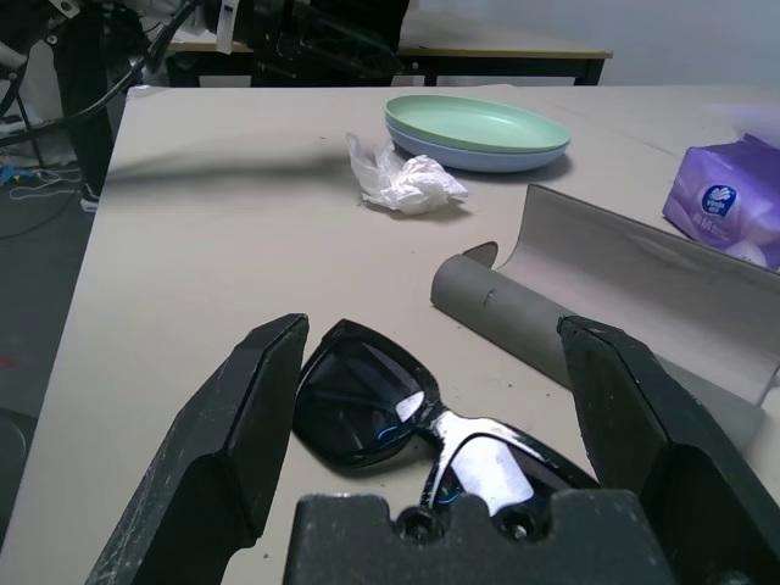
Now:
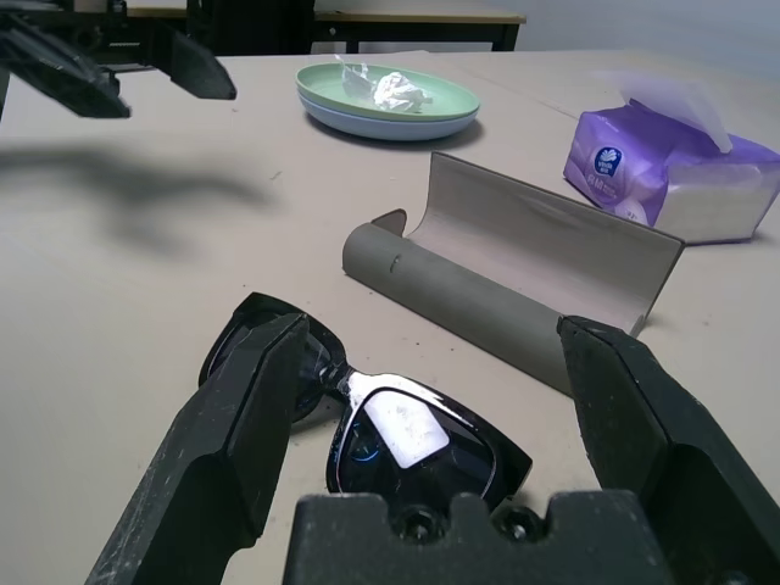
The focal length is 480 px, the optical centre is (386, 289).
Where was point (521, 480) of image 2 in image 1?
hidden
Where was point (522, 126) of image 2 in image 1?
[614, 160]
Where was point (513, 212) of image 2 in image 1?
[616, 251]
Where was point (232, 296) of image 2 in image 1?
[319, 321]
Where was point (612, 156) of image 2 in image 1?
[725, 195]
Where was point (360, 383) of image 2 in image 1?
[454, 425]
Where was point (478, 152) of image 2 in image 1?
[568, 187]
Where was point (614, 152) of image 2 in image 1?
[728, 191]
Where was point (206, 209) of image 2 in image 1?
[295, 232]
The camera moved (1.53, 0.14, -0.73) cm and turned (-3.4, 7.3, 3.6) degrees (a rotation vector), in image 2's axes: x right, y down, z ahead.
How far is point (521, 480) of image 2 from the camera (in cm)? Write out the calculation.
Same point in image 1: hidden, so can't triangulate
Depth ≈ 15.7 cm
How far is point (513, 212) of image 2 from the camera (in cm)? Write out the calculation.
Same point in image 1: (616, 251)
Lens distortion: small
Without the rotation = (616, 251) rotated by (3.4, -7.3, -3.6) degrees = (543, 213)
Parallax in x = 543 − 513 = 30 px
Pixels from centre = 543 − 386 = 157 px
Depth = (focal length × move right − pixels from centre × move ahead) / parallax = (480 × 1.53 − 157 × (-0.73)) / 30 = (734.4 − (-114.61)) / 30 = 849.01 / 30 = 28.3 cm
